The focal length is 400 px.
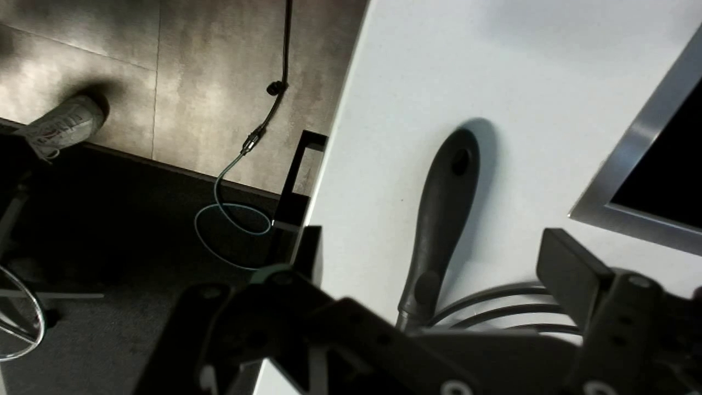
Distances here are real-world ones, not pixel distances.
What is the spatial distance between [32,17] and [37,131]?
27.7cm

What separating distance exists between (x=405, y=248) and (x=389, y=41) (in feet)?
0.430

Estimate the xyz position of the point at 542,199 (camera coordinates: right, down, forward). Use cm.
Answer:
(11.6, 0.0, 24.8)

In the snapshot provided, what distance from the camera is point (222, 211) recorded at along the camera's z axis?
1272mm

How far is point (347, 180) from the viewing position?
0.239m

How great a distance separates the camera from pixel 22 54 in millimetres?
1038

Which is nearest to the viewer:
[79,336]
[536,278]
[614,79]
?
[614,79]

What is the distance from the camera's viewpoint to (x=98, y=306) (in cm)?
150.7

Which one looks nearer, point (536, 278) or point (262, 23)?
point (536, 278)

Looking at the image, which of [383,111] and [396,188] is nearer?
[383,111]

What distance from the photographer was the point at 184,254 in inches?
53.81

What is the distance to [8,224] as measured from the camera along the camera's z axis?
1.138m

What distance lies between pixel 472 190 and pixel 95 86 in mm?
1182

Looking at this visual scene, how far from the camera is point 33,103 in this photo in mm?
1109

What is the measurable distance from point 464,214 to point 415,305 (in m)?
0.066

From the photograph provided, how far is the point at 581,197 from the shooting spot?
0.804ft

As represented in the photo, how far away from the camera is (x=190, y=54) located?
1029 mm

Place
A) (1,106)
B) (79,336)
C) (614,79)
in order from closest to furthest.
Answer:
(614,79)
(1,106)
(79,336)

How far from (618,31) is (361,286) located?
20.9cm

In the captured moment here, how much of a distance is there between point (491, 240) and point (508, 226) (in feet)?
0.047

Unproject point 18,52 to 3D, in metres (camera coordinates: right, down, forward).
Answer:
(-0.863, -0.377, 1.038)

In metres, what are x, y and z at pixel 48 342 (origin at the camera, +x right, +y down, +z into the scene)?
(-1.224, 0.576, 1.615)

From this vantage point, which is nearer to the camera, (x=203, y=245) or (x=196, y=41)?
(x=196, y=41)
